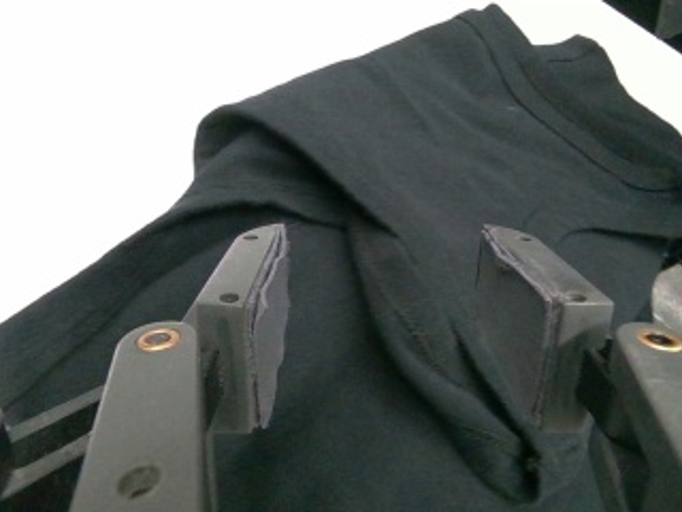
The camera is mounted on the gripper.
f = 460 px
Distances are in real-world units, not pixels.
Please give distance of the spot at pixel (523,372) from the spot at pixel (88,56).
20 cm
For my depth test, please say which of the spot at pixel (359,410) and the spot at pixel (282,154) is the farther object.
the spot at pixel (282,154)
From where the camera is, is the spot at pixel (333,376) the more distant one compared to the spot at pixel (523,372)?
yes
Calculate the distance from the spot at pixel (333,376) to the spot at pixel (282,154).
8 cm
Guess how far the spot at pixel (158,114) is from the lens.
19 cm
